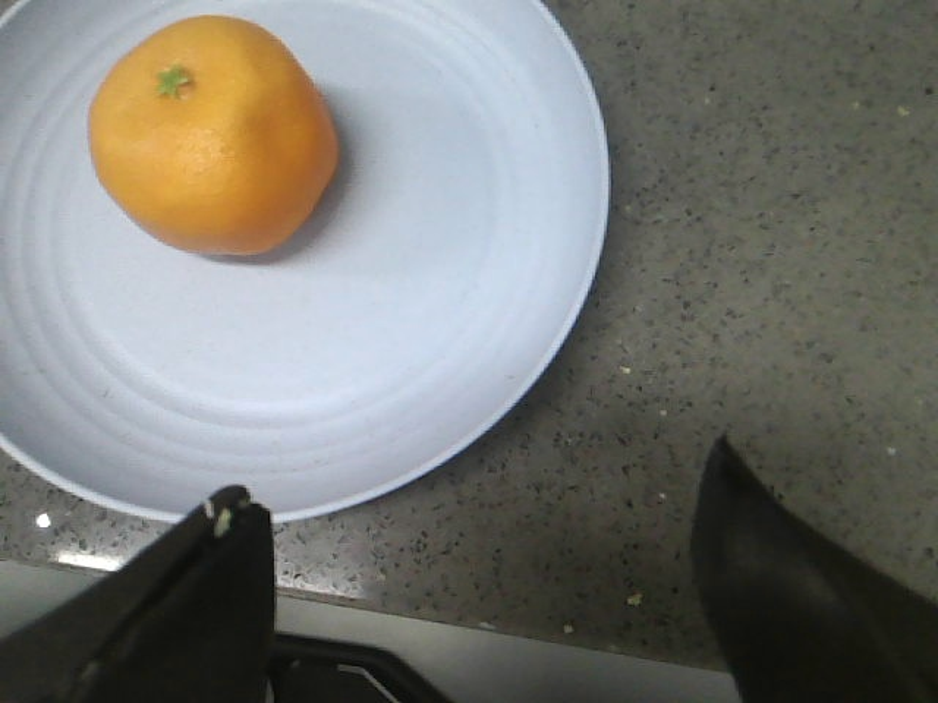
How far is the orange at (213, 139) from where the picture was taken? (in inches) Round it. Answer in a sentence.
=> The depth of the orange at (213, 139) is 8 in.
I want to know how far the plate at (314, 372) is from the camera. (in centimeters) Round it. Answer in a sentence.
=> From the viewpoint of this photo, the plate at (314, 372) is 25 cm away.
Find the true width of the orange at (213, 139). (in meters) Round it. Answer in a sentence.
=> A grasp on the orange at (213, 139) requires a jaw opening of about 0.07 m.
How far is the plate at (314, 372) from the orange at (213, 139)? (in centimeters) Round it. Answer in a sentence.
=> The estimated distance from the orange at (213, 139) to the plate at (314, 372) is 8 cm.
